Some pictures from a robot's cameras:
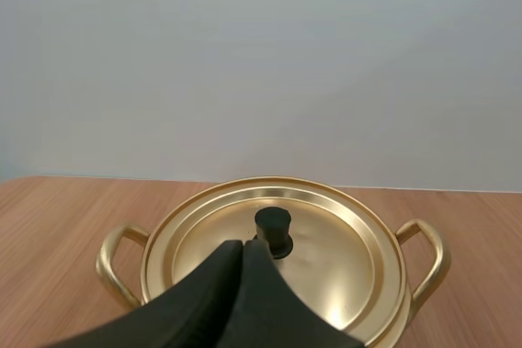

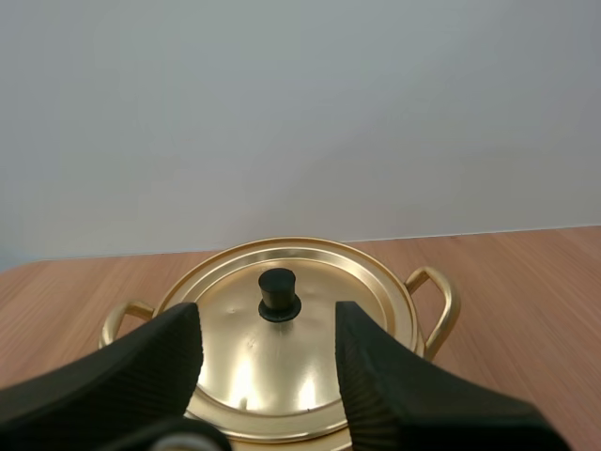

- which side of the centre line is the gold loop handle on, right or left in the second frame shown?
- Right
